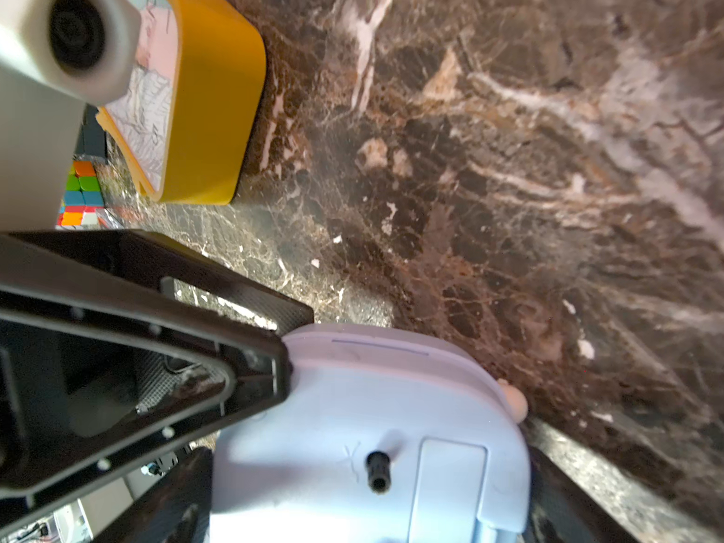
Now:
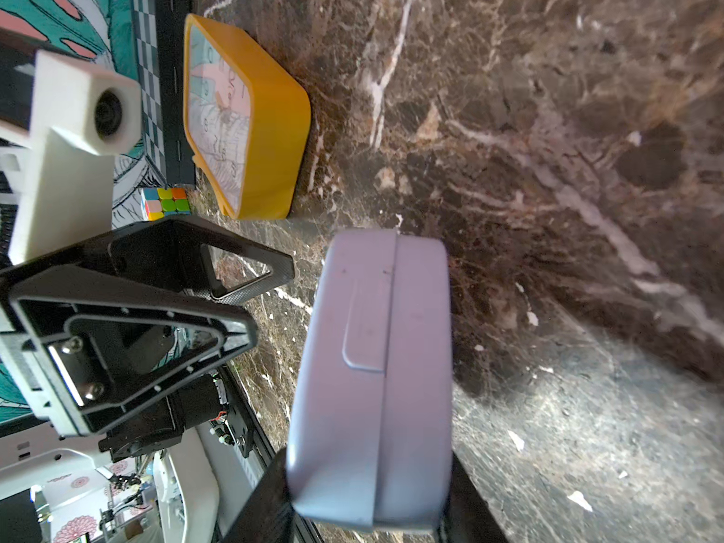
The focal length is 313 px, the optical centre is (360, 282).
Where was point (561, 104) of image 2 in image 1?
[659, 49]
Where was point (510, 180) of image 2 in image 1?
[566, 160]
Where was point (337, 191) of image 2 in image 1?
[301, 170]
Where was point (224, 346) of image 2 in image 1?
moved
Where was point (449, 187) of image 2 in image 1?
[468, 167]
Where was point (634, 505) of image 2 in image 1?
out of view
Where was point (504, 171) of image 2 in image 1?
[557, 146]
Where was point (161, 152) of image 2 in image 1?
hidden
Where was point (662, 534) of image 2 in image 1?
out of view
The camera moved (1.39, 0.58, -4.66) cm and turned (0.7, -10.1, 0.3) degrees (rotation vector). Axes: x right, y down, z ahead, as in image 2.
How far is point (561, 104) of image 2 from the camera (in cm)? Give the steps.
Match in image 1: (659, 49)
Lens distortion: small, but non-square pixels can throw off triangulation
Depth by eye ≈ 10.9 cm
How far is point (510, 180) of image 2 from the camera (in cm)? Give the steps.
Match in image 1: (566, 160)
Lens distortion: small
Corrected for the turn = (566, 160) rotated by (-0.7, 10.1, -0.3) degrees = (654, 145)
Parallax in x = 654 - 510 = 144 px
Pixels from centre = 654 - 360 = 294 px
Depth = (focal length * move right - pixels from centre * move ahead) / parallax = (313 * 1.39 - 294 * (-4.66)) / 144 = (435.07 - (-1370.04)) / 144 = 1805.11 / 144 = 12.5 cm
